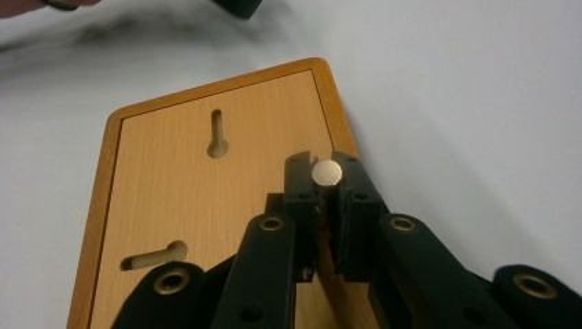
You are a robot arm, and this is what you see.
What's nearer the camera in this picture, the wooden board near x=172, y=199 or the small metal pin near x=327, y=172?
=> The small metal pin
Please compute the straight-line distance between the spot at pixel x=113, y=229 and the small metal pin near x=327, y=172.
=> Around 7.9 centimeters
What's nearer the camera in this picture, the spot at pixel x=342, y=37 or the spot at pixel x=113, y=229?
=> The spot at pixel x=113, y=229
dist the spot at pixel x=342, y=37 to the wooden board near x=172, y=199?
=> Around 16.9 centimeters
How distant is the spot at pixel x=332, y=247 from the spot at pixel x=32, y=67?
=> Around 27.3 centimeters
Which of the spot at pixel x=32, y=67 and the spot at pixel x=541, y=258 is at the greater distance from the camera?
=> The spot at pixel x=32, y=67
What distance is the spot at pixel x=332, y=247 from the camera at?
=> Around 8.6 centimeters
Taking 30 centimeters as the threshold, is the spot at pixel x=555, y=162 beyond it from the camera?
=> Nope
